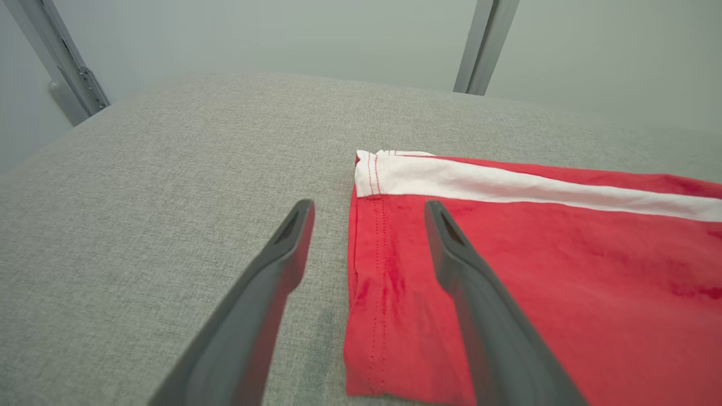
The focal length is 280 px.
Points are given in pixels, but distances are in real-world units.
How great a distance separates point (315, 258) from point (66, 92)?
89.7cm

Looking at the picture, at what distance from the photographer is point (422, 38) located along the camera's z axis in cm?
58.9

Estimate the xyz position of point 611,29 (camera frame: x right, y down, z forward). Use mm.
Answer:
(506, -332, 534)

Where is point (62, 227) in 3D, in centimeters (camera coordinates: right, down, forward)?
(-20.6, 2.5, 17.5)

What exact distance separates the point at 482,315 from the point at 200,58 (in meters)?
0.817

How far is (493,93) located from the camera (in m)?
0.652

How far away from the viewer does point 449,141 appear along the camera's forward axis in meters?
0.263

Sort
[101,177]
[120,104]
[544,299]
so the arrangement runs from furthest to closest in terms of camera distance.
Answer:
1. [120,104]
2. [101,177]
3. [544,299]

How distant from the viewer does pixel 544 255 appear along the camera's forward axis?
0.574 ft

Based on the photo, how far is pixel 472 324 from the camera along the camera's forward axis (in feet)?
0.223

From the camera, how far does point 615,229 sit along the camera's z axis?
0.608ft

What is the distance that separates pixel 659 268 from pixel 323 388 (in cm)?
21.8

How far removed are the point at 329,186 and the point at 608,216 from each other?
20.6 centimetres

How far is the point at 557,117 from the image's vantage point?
32.5cm

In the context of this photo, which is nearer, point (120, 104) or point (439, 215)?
point (439, 215)

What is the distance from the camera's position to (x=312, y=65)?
64.9 centimetres

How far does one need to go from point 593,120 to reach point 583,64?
385mm

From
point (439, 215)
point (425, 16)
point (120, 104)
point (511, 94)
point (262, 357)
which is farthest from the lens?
point (511, 94)

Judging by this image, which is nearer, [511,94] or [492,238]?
[492,238]

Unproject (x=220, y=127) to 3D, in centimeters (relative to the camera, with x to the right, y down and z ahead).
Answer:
(-13.9, -6.3, 26.5)

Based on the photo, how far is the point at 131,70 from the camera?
0.694m

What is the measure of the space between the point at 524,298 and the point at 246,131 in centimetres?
25.9

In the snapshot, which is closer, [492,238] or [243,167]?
[492,238]
